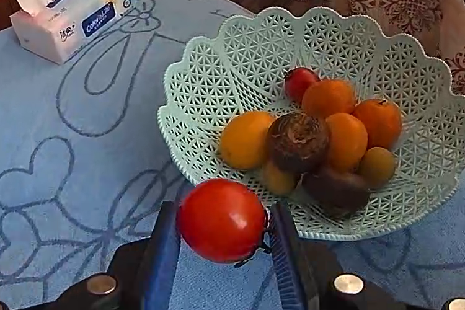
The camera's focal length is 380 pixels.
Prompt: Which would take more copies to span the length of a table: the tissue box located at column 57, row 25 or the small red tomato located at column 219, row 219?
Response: the small red tomato

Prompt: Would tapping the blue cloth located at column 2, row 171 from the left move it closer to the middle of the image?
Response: yes

